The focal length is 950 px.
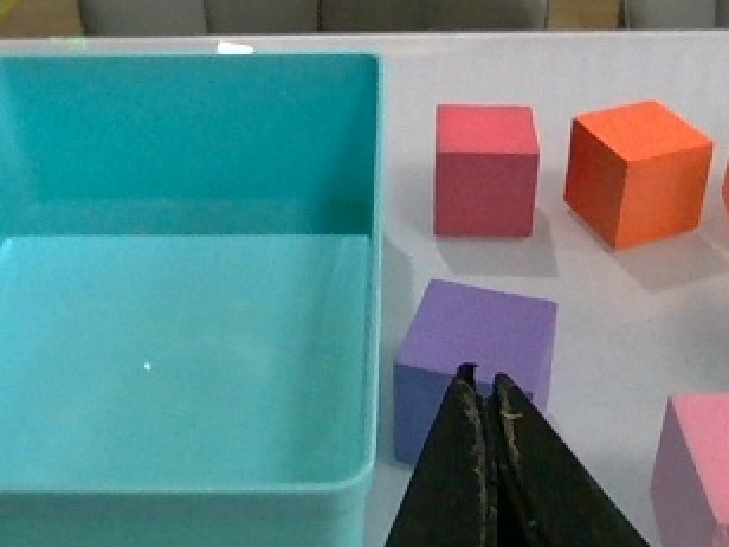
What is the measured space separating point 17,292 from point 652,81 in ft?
1.627

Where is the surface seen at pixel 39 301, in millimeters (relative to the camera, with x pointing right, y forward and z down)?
(-179, 525, 15)

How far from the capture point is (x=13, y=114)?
1.843 feet

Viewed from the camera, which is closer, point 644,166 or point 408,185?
point 644,166

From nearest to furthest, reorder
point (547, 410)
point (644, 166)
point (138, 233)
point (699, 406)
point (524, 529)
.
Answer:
1. point (524, 529)
2. point (699, 406)
3. point (547, 410)
4. point (644, 166)
5. point (138, 233)

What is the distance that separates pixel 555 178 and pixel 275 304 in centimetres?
21.5

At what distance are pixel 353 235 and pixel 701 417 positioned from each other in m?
0.254

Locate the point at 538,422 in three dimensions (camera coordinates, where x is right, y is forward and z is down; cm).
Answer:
(1.7, 9.1, 1.4)

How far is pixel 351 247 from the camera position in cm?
55.8

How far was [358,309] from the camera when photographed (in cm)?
51.6

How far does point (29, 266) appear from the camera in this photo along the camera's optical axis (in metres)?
0.550

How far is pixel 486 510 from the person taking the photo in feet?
0.261

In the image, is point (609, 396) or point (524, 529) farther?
point (609, 396)

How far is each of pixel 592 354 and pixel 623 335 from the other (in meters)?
0.024

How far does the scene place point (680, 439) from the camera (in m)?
0.363

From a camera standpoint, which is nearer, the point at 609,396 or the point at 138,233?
the point at 609,396

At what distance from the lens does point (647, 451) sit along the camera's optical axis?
1.436 ft

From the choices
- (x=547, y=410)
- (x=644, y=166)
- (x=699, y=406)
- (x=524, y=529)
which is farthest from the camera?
(x=644, y=166)

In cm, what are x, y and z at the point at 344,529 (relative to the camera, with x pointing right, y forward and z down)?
(-0.6, 30.7, 8.0)

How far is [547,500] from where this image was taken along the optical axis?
80 mm

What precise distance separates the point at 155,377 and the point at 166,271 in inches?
3.35

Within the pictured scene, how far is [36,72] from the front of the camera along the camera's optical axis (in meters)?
0.550

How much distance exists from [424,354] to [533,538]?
31.7 centimetres
